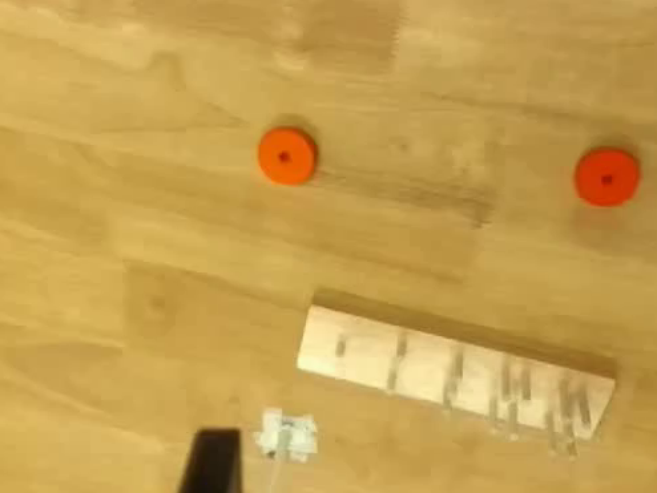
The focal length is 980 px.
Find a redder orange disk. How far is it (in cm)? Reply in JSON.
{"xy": [608, 178], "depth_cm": 59.4}
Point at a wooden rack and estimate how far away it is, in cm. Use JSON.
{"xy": [369, 350], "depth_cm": 67.8}
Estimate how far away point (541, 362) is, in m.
0.664
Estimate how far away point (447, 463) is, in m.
0.733
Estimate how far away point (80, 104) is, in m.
0.621
